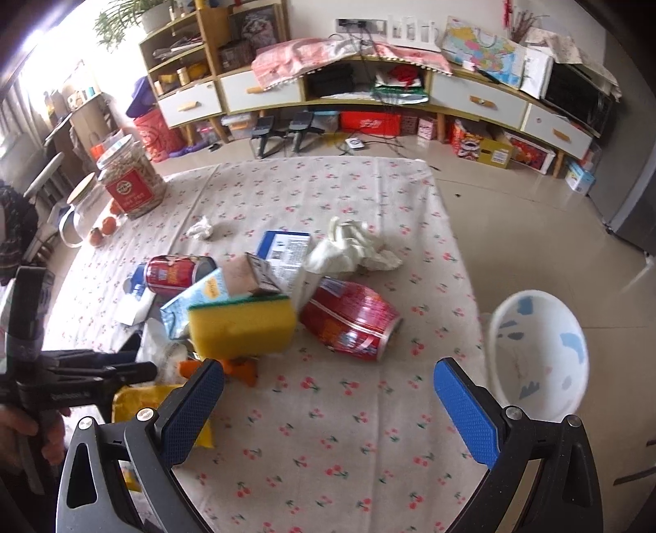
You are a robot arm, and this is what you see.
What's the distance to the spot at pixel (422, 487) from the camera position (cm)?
approximately 16.3 centimeters

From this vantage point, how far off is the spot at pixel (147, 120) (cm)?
approximately 89.7 centimeters

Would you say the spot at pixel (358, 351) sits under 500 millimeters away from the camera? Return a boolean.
true

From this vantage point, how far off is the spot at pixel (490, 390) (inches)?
approximately 8.3 inches

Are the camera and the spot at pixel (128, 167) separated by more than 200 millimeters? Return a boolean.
true

